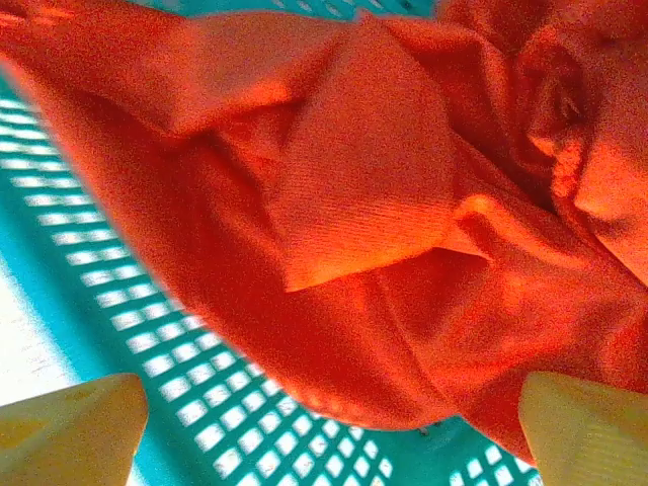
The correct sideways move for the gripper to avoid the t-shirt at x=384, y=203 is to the left.
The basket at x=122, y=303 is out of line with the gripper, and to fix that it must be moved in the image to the right.
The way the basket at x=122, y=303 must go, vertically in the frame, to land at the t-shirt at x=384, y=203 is up.
